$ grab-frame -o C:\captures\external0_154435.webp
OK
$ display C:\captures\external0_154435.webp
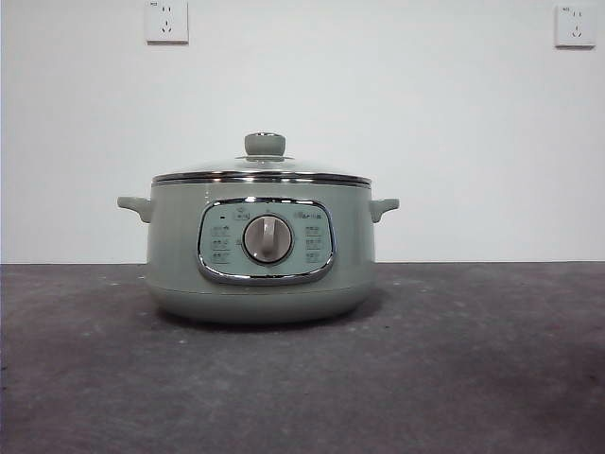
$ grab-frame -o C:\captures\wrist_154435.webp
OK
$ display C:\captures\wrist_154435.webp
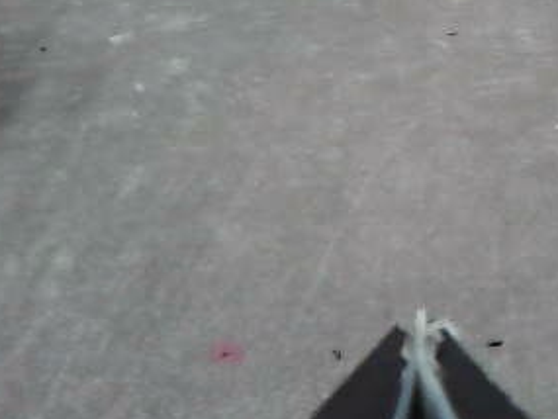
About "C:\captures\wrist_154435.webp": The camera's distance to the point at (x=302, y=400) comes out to 28.1 centimeters.
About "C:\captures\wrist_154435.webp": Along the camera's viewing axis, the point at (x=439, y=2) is 52.3 centimeters out.
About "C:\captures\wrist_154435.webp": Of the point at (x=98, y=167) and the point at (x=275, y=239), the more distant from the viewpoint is the point at (x=98, y=167).
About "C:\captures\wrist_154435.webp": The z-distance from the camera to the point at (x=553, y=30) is 47.9 centimeters.
